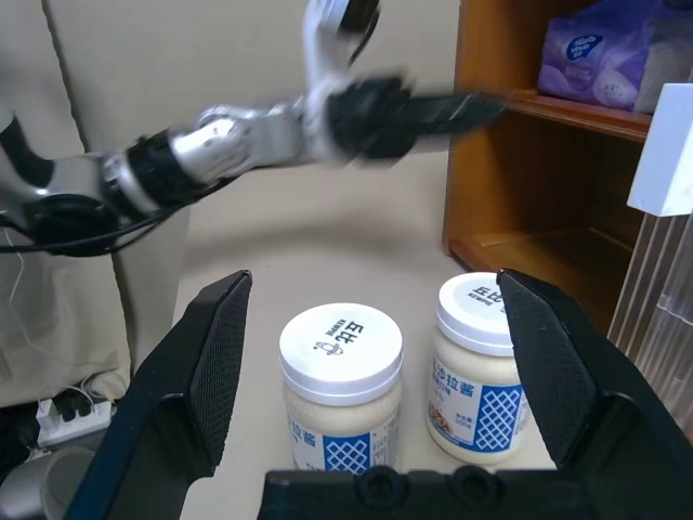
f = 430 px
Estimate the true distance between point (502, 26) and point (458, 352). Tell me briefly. About 28.0 cm apart.
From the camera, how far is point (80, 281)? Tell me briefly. 102.9 cm.
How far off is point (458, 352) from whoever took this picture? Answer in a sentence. It's 20.4 cm away.
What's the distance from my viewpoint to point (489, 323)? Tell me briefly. 19.6 cm from the camera.
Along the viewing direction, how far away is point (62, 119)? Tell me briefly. Looks like 86.9 cm.
